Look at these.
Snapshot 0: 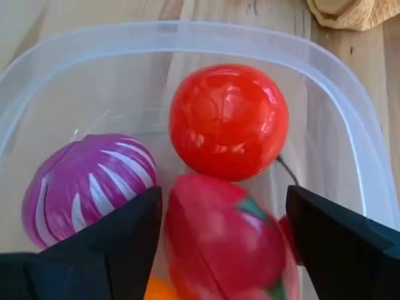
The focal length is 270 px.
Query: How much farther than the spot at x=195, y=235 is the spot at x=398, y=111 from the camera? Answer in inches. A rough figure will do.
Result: roughly 3 inches
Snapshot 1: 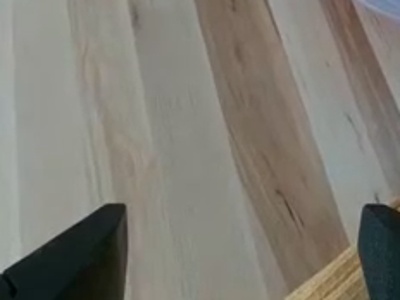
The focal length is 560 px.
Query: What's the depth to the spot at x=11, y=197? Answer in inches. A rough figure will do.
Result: roughly 14 inches
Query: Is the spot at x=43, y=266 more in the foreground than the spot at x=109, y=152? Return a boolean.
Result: true
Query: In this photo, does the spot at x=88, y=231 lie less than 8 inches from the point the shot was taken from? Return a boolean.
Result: true
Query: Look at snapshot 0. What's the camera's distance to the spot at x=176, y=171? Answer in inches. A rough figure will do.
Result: roughly 6 inches
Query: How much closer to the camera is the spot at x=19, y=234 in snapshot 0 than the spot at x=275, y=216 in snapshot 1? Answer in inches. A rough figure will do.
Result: 5 inches
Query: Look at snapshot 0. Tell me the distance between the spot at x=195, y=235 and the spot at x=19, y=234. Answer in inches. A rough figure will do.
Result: roughly 5 inches
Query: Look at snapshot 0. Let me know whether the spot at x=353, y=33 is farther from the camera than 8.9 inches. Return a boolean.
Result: false
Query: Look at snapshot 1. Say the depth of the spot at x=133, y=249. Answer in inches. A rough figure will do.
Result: roughly 12 inches
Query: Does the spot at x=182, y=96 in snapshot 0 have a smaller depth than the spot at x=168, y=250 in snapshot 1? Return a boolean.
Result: true
